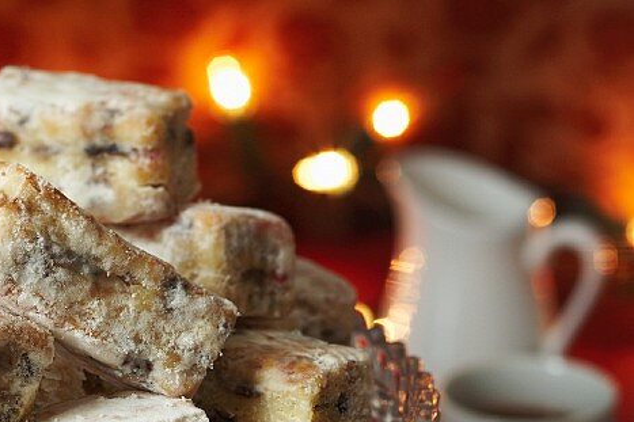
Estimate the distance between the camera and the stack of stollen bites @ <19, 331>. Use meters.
0.73 metres.
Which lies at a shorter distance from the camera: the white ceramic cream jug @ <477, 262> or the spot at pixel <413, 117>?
The white ceramic cream jug @ <477, 262>.
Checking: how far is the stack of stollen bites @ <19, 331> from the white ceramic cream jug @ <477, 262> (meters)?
0.43 metres.
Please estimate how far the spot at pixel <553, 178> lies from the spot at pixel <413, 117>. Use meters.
0.08 metres.
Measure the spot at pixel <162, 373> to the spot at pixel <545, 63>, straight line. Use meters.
0.76 metres.
